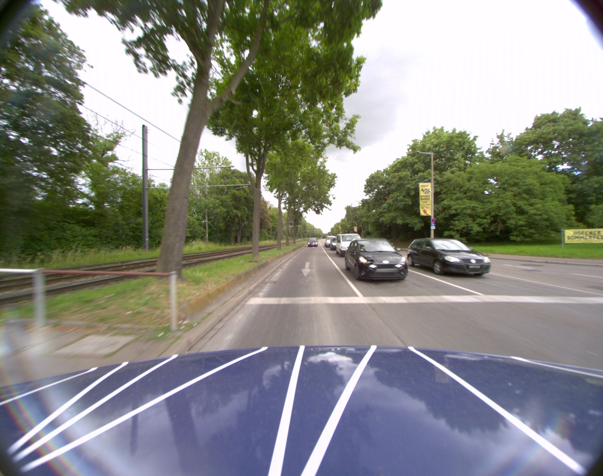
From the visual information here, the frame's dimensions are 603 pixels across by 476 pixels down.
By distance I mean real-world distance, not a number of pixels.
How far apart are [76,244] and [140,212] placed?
6939 millimetres

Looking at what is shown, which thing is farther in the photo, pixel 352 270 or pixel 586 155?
pixel 586 155

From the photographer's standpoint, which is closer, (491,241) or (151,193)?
(151,193)

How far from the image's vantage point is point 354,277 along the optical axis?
7.69m

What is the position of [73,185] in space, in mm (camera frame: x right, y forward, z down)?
(-14669, 13527, -3526)

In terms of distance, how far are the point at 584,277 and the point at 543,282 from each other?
8.47 feet

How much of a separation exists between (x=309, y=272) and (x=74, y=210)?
19.4 metres

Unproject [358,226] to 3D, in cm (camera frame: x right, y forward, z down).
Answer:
(1989, 7552, -479)

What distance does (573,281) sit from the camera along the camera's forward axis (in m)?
7.52

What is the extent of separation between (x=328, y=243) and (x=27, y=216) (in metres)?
29.0

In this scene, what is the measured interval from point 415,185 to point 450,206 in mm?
4582

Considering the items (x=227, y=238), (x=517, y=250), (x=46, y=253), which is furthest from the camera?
(x=227, y=238)

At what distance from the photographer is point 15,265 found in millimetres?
10268

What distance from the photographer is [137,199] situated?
19.8 meters

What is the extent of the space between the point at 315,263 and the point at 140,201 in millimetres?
19685

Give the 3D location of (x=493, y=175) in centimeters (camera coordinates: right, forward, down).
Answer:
(2289, 2537, -775)

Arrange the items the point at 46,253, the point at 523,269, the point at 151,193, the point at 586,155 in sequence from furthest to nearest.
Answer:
the point at 586,155, the point at 151,193, the point at 46,253, the point at 523,269

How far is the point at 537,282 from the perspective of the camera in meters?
7.46

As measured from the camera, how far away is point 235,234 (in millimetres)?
40569

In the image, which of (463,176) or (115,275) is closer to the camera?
(115,275)

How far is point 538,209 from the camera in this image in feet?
61.4

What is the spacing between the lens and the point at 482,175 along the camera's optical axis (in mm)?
21534

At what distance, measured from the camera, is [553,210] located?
18.0 m
